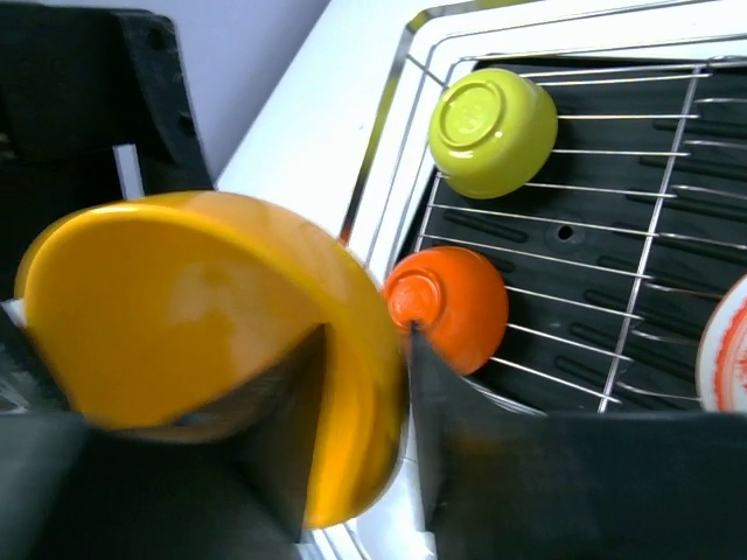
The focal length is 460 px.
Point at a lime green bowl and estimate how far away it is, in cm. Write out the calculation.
Location: (494, 121)
Endpoints: (461, 194), (520, 76)
Span in the image = √((520 - 461)² + (194 - 76)²) = 132 px
Actual span ≈ 10.5 cm
Distance from the camera = focal length · actual span / span in the image = 460 · 10.5 / 132 = 36.6 cm
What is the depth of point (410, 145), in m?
0.537
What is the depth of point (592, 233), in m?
0.364
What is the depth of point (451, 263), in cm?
37.1
